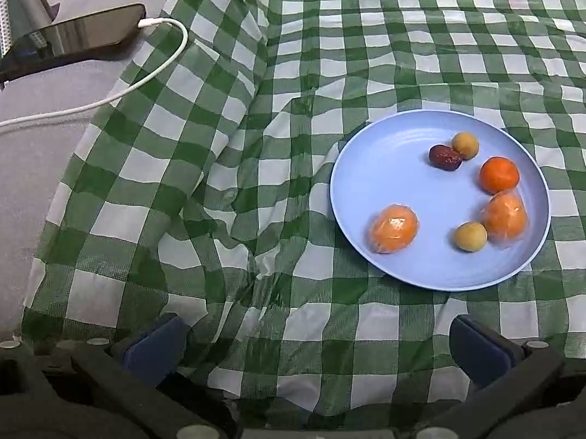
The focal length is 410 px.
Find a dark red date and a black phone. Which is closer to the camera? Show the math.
Dark red date: at (444, 158), depth ≈ 37.1 cm
Black phone: at (69, 39), depth ≈ 30.8 cm
Depths: 30.8 < 37.1
Closer to the camera: black phone
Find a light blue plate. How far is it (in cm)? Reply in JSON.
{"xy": [376, 159], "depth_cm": 38.8}
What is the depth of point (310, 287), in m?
0.32
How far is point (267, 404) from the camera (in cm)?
27.4
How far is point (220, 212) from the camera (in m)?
0.36
